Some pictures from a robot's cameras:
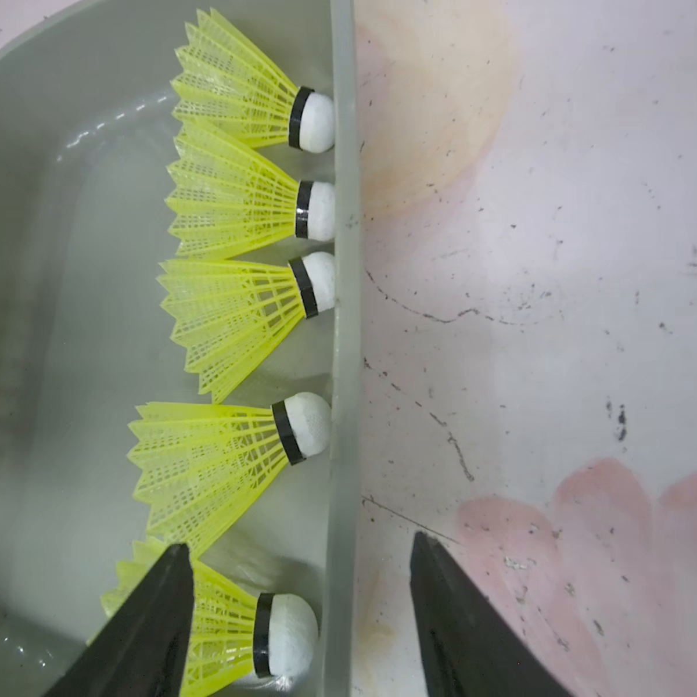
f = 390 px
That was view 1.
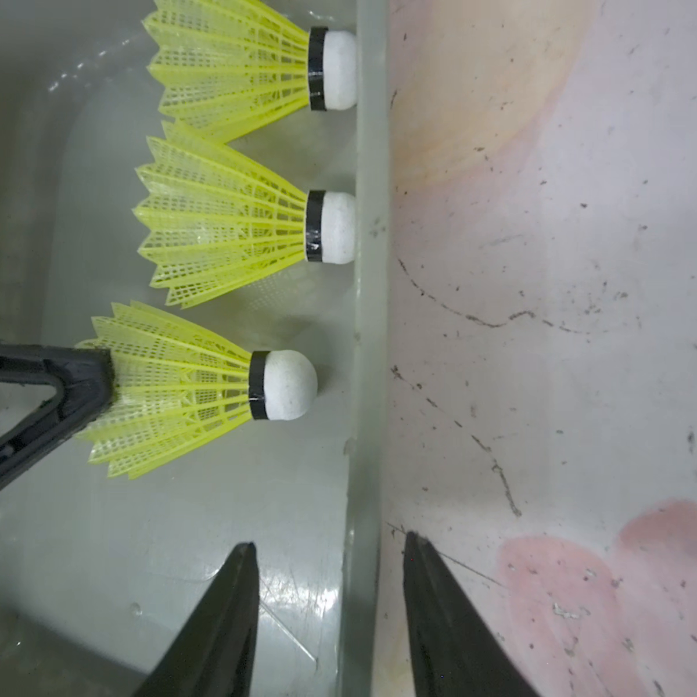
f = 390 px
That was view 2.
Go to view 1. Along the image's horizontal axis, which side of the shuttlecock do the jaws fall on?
Right
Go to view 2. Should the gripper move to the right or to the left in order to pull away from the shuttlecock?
Right
